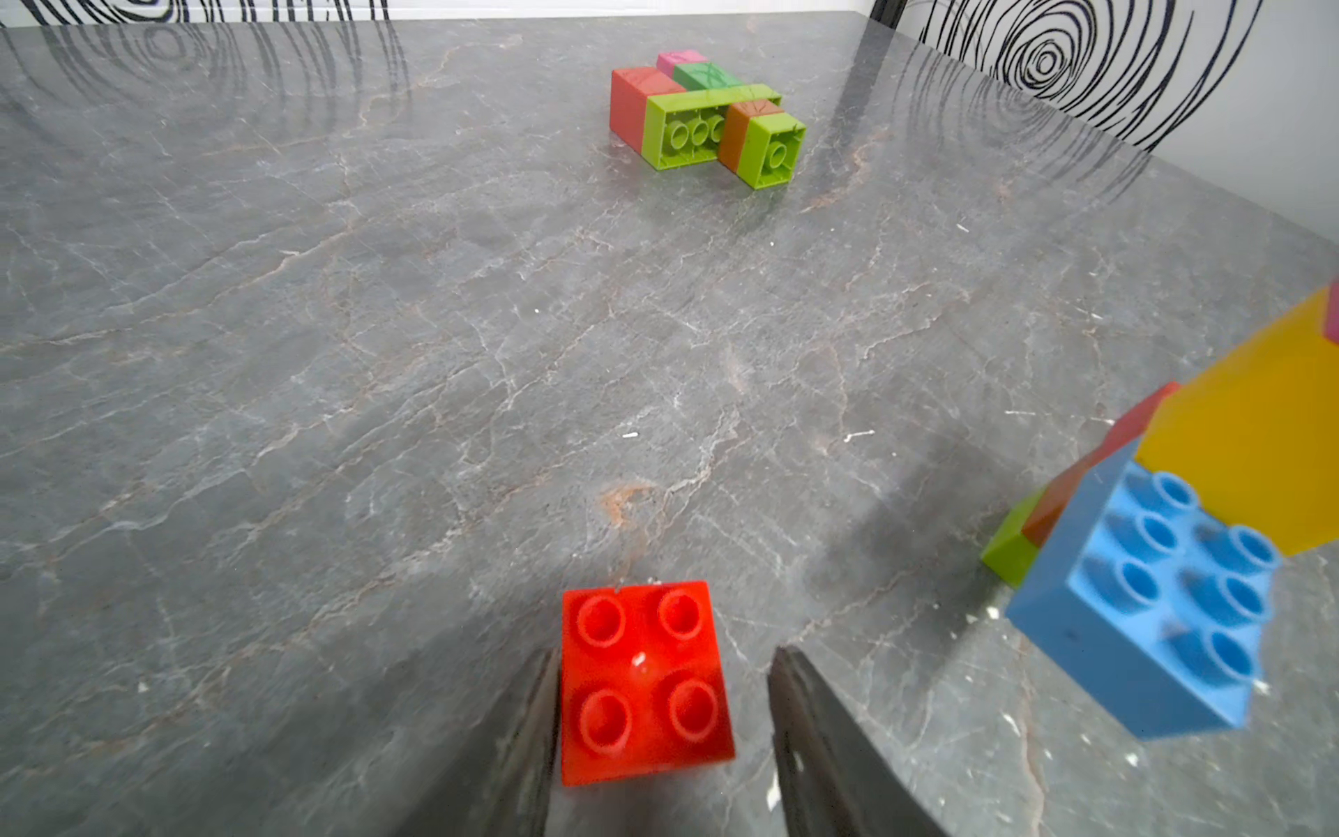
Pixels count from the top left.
Operator: Suppose the blue brick located at (1141, 600) is pushed on its right side, camera view. Does it slide toward the red lego brick located at (644, 684)?
Robot: Yes
Operator: Between the red lego brick located at (644, 684) and the blue brick located at (1141, 600), which has the larger pixel column number, counting from the image's left edge: the red lego brick located at (644, 684) or the blue brick located at (1141, 600)?
Robot: The blue brick
